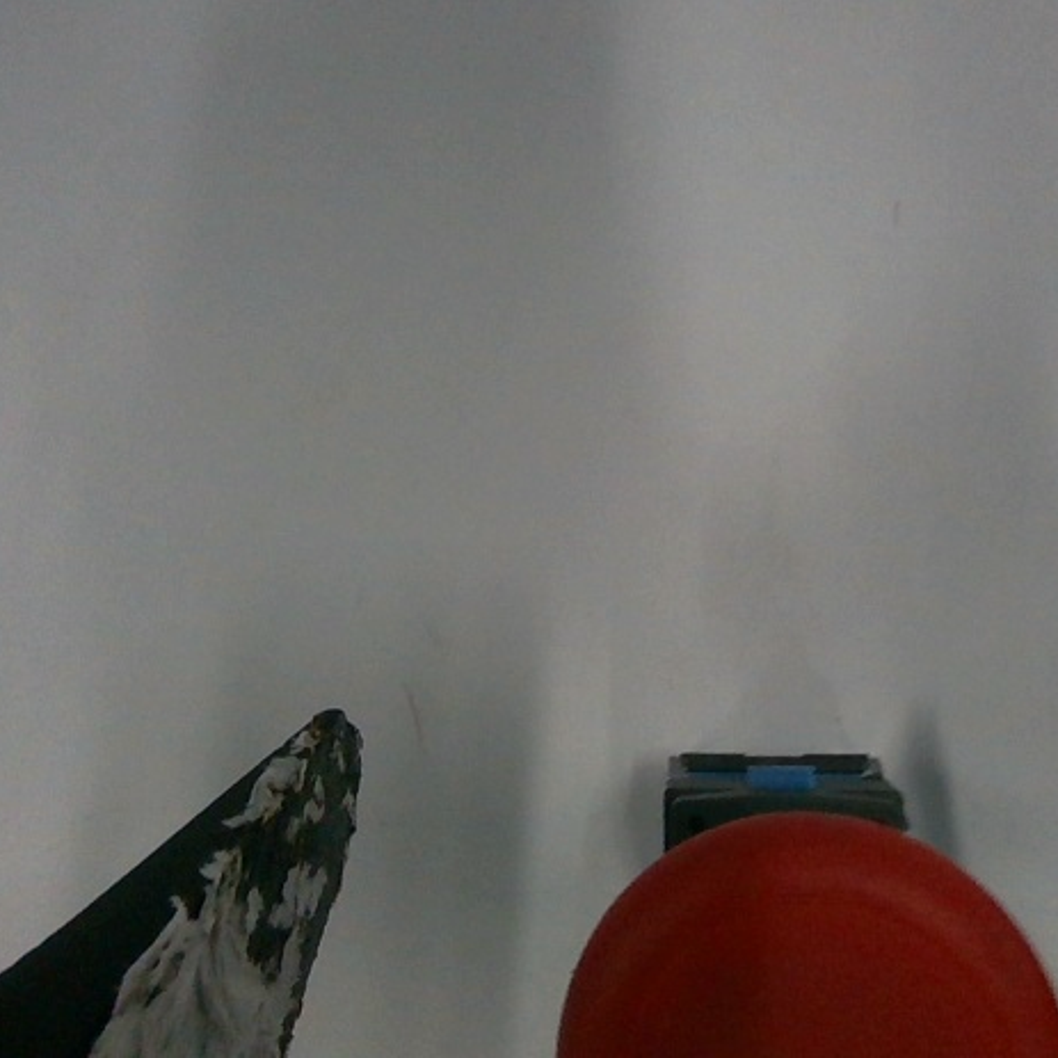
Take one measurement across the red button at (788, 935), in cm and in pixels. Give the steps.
True size ~ 3.3 cm
Edge pixels: (595, 935), (1022, 935)
Apparent size = 1022 - 595 = 427 px
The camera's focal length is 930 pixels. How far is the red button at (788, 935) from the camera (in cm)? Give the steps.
Depth = focal length * true size / apparent size = 930 * 3.3 / 427 = 7.2 cm
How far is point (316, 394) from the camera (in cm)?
15.3
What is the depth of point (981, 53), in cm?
16.2
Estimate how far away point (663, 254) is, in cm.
15.6
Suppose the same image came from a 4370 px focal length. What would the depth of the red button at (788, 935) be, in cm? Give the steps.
Depth = focal length * true size / apparent size = 4370 * 3.3 / 427 = 33.8 cm
